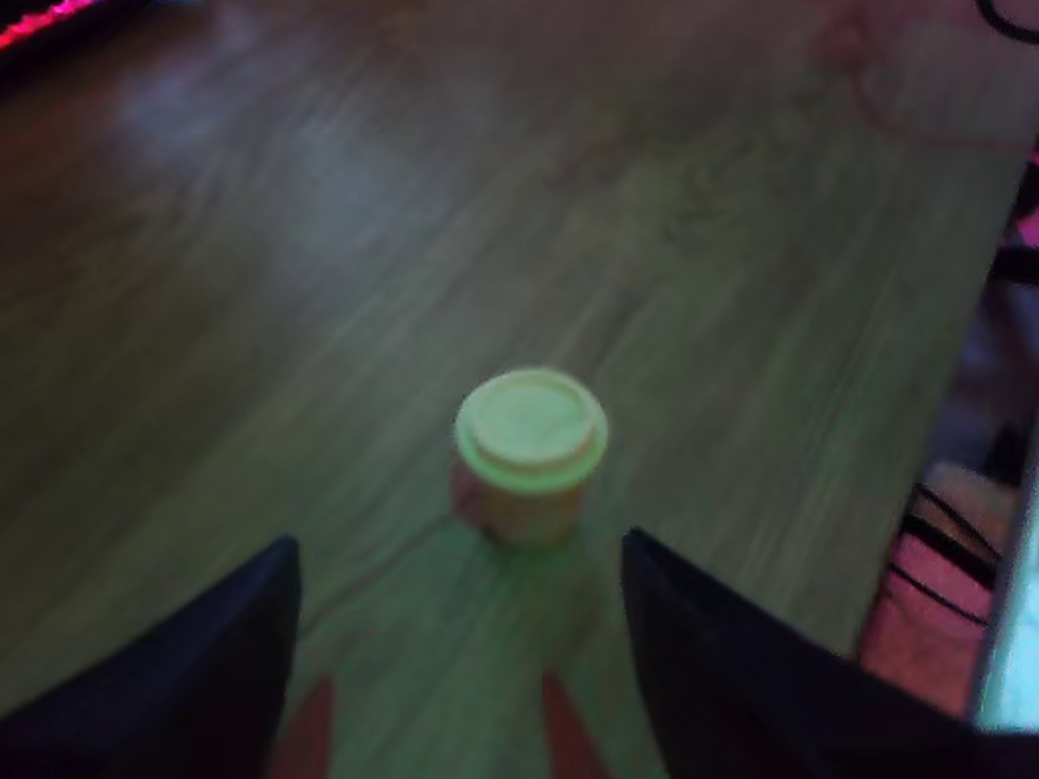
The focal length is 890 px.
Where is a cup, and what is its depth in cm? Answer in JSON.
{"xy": [531, 430], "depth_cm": 21.7}
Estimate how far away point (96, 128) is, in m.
0.40
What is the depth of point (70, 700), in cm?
8.4
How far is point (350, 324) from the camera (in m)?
0.30
